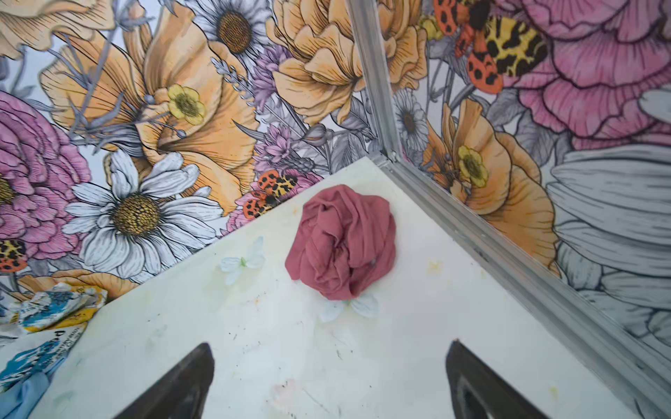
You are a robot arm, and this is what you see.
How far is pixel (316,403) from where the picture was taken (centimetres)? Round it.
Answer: about 26 cm
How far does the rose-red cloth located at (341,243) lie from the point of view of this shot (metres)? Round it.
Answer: about 0.34 m
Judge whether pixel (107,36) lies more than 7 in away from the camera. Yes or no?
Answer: yes
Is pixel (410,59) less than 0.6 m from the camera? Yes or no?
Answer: yes
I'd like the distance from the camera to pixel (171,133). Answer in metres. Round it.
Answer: about 0.44 m
